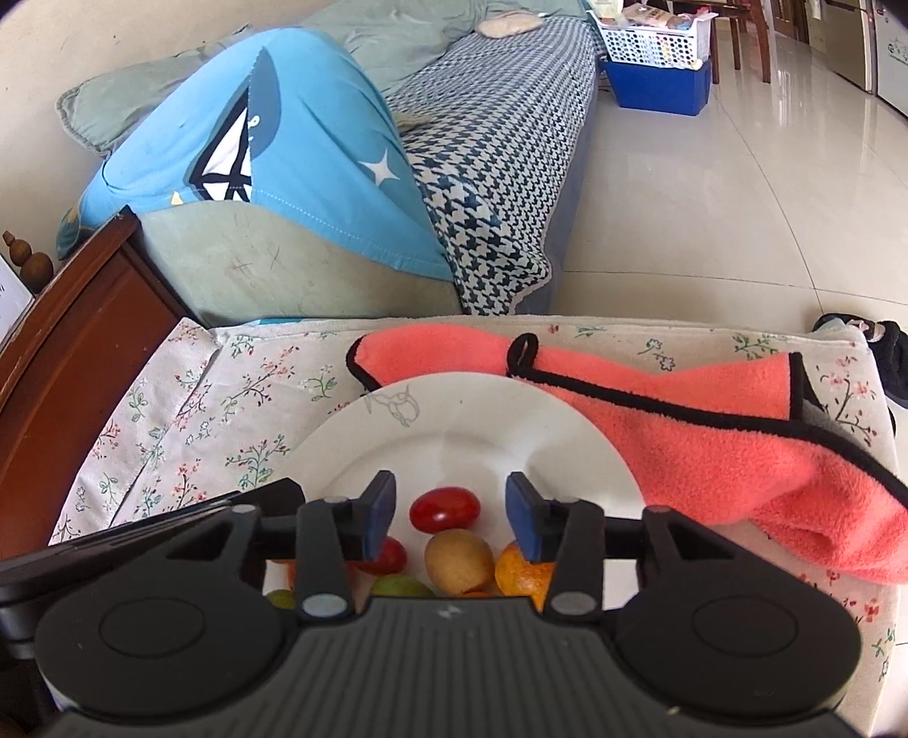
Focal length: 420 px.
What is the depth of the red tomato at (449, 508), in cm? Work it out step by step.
True span ≈ 3.1 cm
Edge pixels: (409, 515), (480, 504)
Apparent span = sqrt((480 - 409)^2 + (515 - 504)^2) = 72 px
Distance = focal length * true span / apparent span = 420 * 3.1 / 72 = 18.1 cm
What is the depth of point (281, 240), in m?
0.297
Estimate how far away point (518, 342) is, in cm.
21.6
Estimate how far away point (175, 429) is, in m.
0.342
